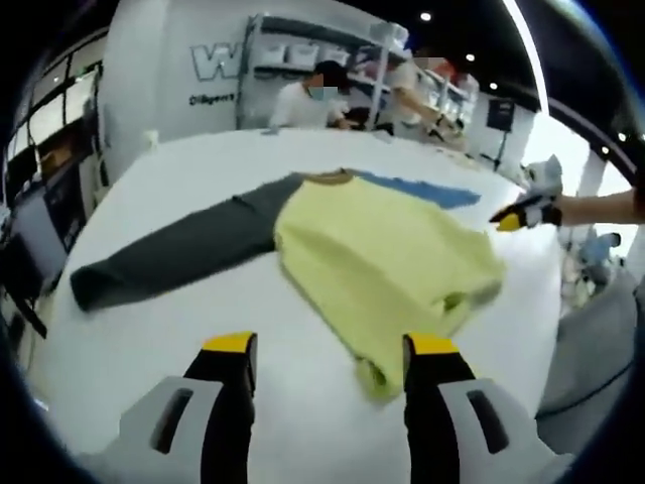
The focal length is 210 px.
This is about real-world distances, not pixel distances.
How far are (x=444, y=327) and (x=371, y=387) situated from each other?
0.087m

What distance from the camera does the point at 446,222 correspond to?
25.7cm

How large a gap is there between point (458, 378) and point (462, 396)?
0.013 meters

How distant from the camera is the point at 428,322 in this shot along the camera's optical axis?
178 millimetres

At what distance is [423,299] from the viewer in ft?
0.640

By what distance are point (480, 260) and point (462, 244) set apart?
0.108 feet

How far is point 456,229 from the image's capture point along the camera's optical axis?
0.244 metres

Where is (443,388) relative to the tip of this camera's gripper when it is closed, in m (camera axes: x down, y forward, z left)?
(0.001, -0.069, -0.044)

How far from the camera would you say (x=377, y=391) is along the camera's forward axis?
0.488ft

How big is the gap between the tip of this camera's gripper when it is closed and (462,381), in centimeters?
8.6

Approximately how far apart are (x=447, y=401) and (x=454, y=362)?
28 mm

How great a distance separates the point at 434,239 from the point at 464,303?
9.5 centimetres

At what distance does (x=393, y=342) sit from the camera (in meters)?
0.178

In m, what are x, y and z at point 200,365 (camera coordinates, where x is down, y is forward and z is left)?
(0.054, 0.071, 0.056)

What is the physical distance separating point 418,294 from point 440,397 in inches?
6.28

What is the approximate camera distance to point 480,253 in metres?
0.209

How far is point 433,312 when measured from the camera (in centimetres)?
18.3

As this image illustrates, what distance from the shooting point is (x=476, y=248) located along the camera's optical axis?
21.6cm

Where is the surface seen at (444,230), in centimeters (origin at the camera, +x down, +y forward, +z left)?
(-1.7, 25.1, -15.3)

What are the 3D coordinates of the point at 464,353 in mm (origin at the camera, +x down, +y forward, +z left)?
(98, 144, -121)
